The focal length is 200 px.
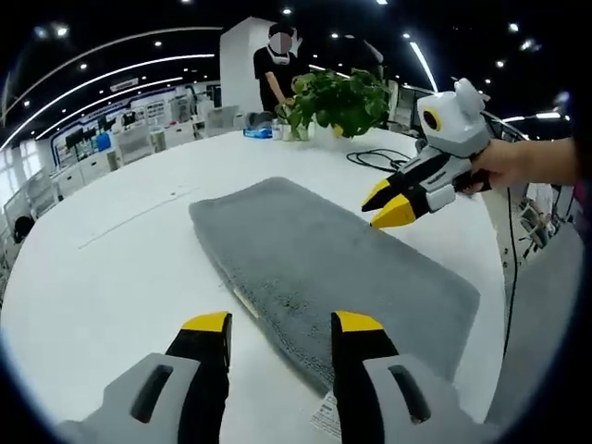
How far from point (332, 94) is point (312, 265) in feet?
1.756

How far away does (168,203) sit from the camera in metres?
0.322

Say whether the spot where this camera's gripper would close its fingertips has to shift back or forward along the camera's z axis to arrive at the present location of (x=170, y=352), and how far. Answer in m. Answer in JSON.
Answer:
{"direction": "back", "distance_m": 0.068}

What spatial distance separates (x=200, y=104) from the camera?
261.5 cm

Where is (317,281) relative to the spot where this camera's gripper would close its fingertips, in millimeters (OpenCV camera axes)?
(27, 1, 49)

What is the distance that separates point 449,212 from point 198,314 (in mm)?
464

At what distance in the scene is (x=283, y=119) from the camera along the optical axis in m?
0.635

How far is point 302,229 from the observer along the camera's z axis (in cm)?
23.0

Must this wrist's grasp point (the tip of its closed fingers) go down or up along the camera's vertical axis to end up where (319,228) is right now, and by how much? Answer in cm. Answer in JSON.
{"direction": "up", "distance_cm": 4.7}

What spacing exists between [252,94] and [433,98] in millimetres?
3260

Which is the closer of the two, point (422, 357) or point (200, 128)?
point (422, 357)

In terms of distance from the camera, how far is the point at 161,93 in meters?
3.993

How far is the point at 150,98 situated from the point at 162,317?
267.61 inches

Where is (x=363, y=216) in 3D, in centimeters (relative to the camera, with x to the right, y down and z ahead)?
(11.2, -1.3, 29.0)

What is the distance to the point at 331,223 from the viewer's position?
0.787 feet

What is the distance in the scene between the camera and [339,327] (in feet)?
0.305

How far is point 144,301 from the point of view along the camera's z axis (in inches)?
6.11

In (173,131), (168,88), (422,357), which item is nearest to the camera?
(422,357)

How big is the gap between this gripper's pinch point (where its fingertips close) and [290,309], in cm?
3.1

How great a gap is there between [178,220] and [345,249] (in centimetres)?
24.9

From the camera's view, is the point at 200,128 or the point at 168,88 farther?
the point at 168,88

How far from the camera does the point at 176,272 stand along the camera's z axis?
0.193 metres

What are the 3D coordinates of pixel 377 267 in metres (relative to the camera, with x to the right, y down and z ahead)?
(0.090, 0.044, 0.185)

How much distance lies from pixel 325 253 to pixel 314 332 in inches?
3.41

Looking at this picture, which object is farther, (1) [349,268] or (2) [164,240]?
(2) [164,240]

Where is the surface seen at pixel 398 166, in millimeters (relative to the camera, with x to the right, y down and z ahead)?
(312, -169, 490)

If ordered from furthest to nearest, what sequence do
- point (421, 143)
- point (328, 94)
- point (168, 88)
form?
1. point (168, 88)
2. point (421, 143)
3. point (328, 94)
